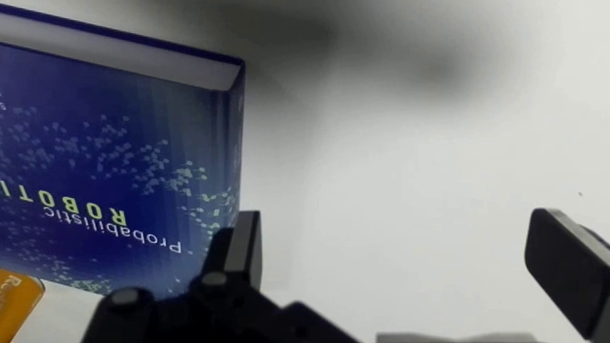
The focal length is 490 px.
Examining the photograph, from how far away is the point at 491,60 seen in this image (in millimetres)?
233

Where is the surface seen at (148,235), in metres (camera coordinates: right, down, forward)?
(-0.106, 0.043, 0.329)

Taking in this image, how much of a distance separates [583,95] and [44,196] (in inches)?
12.79

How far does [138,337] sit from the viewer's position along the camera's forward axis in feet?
0.31

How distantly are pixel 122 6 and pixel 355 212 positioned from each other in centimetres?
18.5

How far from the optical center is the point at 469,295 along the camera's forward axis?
353mm

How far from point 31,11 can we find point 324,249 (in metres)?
0.24

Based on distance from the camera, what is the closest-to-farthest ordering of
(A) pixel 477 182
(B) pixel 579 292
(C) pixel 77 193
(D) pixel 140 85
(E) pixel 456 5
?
1. (B) pixel 579 292
2. (E) pixel 456 5
3. (D) pixel 140 85
4. (A) pixel 477 182
5. (C) pixel 77 193

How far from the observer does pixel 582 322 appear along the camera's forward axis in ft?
0.44

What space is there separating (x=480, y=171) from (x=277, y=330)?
0.22m

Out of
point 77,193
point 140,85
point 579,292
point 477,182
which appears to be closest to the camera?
point 579,292

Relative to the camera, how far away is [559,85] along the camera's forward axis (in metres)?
0.23

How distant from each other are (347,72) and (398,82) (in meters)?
0.03

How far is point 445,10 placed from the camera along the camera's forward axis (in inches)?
8.74

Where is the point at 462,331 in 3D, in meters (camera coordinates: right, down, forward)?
(0.124, 0.126, 0.385)

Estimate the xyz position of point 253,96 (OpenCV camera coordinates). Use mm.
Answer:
(-29, -43, 277)

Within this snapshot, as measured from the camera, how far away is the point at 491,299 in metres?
0.35

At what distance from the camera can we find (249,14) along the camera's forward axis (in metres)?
0.24

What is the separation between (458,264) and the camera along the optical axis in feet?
1.09

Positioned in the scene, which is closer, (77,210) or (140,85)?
(140,85)

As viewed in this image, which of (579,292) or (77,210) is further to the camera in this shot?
(77,210)

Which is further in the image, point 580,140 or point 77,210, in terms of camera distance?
point 77,210

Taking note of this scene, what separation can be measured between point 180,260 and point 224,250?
221 millimetres
